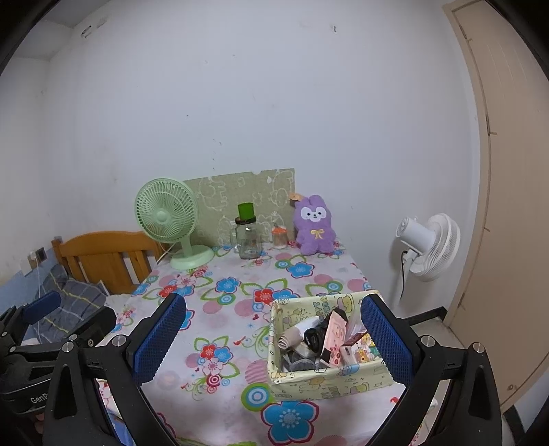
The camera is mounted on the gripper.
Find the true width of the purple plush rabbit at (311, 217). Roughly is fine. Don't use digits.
one hundred twenty-three millimetres
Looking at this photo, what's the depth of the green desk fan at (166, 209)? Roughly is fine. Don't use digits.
five hundred sixty-nine millimetres
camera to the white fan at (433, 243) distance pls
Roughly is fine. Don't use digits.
six hundred forty millimetres
